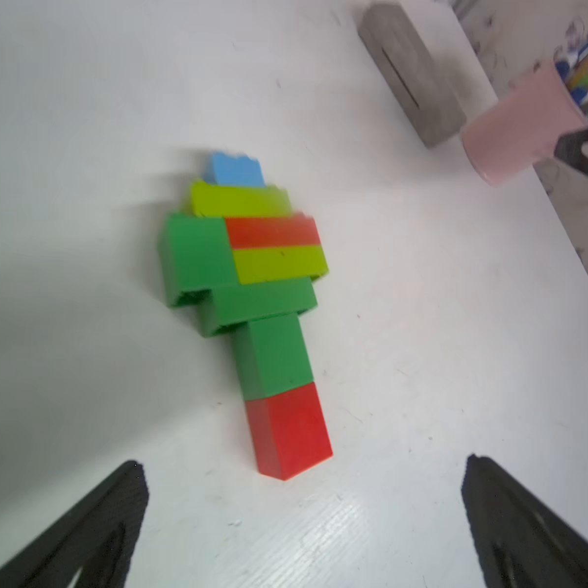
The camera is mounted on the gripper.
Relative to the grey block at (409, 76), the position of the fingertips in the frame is lower.
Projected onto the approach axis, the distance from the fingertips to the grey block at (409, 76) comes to 37.3 cm.
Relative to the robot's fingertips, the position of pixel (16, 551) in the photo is lower.
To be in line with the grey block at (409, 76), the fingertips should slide 11.4 cm right.
